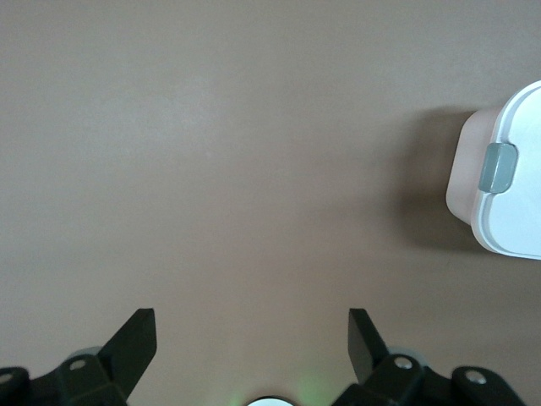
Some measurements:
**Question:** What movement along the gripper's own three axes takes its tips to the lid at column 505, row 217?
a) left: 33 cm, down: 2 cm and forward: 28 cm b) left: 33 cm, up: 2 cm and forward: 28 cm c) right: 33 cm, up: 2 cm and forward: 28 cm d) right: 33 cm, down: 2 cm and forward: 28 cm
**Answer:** c) right: 33 cm, up: 2 cm and forward: 28 cm

